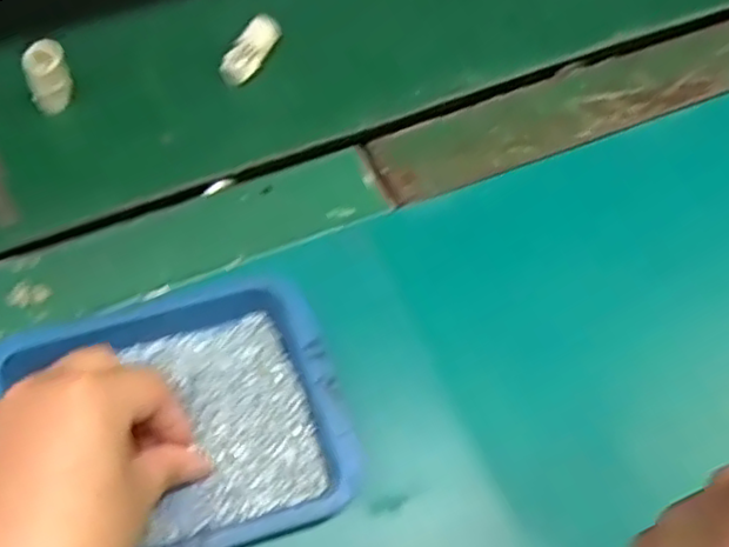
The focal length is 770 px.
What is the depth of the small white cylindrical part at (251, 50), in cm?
47.3
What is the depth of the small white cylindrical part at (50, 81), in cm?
44.5
